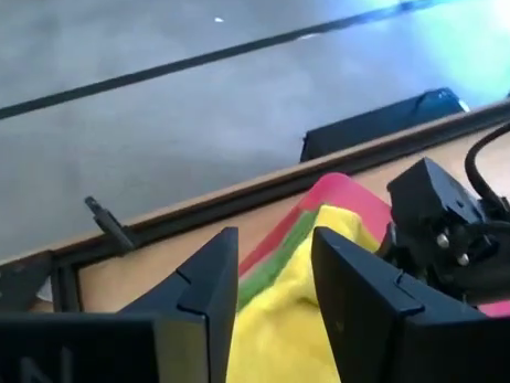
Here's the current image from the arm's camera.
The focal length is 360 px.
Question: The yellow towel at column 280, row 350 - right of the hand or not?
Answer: yes

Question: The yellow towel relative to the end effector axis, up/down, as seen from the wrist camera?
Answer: 149 millimeters down

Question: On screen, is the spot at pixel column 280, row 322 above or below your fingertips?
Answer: below

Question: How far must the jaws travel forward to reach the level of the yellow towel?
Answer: 111 millimeters

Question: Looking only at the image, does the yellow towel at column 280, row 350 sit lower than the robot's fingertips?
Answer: yes

